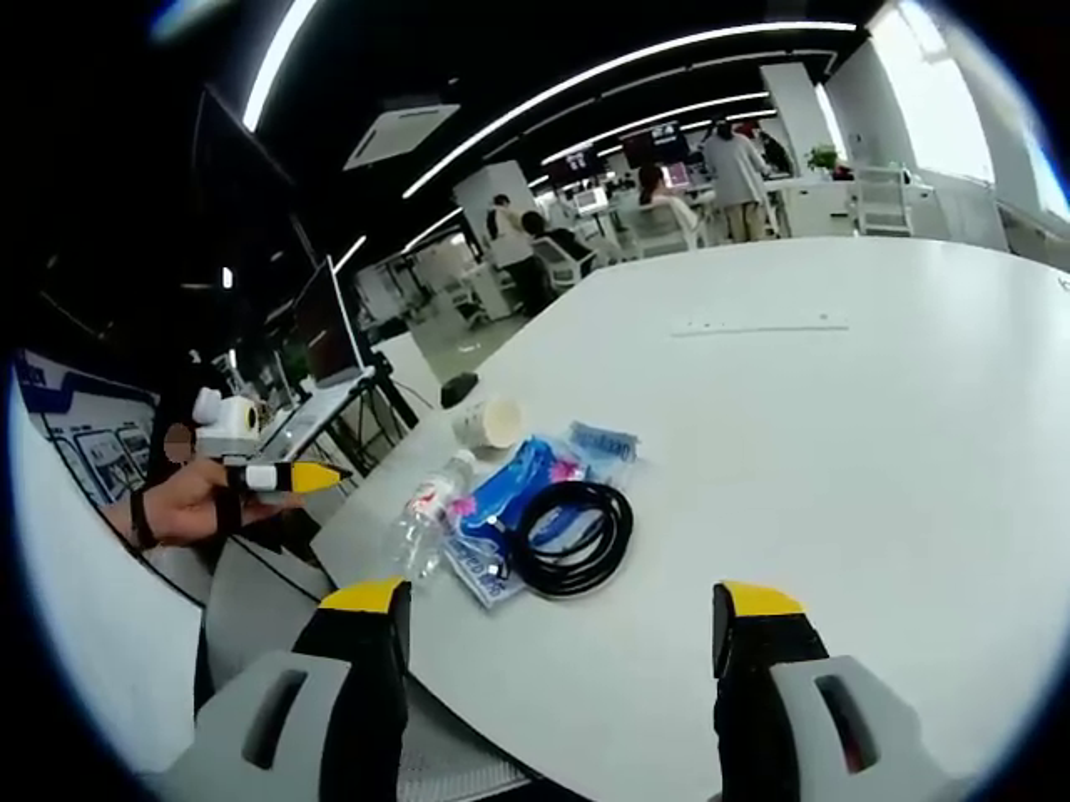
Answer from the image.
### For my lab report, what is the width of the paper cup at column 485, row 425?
6.0 cm.

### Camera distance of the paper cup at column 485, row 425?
43.9 cm.

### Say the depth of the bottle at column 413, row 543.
38.4 cm.

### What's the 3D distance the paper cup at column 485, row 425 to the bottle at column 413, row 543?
17.4 cm.

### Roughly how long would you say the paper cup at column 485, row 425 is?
9.3 cm.

